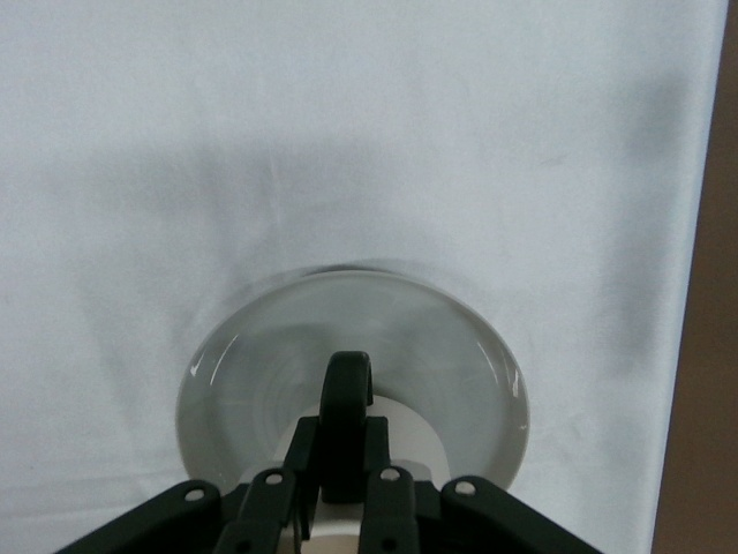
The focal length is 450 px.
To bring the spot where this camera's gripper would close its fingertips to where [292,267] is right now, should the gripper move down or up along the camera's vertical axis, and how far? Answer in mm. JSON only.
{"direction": "up", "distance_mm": 66}

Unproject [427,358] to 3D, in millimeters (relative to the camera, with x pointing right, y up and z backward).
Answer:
(29, -42, -234)

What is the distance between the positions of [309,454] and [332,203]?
11.8 cm

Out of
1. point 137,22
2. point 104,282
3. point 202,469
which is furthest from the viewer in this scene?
point 202,469

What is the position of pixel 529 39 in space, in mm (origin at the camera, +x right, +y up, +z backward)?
(68, 103, -191)

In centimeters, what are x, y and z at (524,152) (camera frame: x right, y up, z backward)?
(7.0, 5.8, -20.6)

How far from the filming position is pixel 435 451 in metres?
0.205

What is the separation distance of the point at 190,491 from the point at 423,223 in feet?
0.491

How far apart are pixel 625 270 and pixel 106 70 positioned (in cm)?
26.1

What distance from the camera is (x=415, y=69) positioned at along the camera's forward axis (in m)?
0.194

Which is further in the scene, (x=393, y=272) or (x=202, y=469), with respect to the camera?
(x=202, y=469)

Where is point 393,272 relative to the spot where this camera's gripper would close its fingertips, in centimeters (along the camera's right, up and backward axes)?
(2.2, 6.3, -5.9)

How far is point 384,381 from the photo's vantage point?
0.778ft

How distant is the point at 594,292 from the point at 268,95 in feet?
0.610

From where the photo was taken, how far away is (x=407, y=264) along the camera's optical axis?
0.729ft

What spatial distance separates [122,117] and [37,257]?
8.4 cm

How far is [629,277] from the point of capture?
8.92 inches

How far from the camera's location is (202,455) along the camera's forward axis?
248 millimetres

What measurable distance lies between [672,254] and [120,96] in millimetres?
273

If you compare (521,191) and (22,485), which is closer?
(521,191)

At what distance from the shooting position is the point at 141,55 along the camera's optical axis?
0.623 ft

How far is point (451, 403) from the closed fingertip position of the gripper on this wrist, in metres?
0.096

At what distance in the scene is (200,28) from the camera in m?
0.187

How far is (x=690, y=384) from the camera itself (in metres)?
0.248

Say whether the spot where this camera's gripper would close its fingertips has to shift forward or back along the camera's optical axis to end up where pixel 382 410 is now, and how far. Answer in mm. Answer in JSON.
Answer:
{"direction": "forward", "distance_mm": 47}

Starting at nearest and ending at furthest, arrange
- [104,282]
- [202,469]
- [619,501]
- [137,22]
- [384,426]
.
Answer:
[384,426]
[137,22]
[104,282]
[202,469]
[619,501]

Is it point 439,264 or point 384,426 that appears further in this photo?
point 439,264
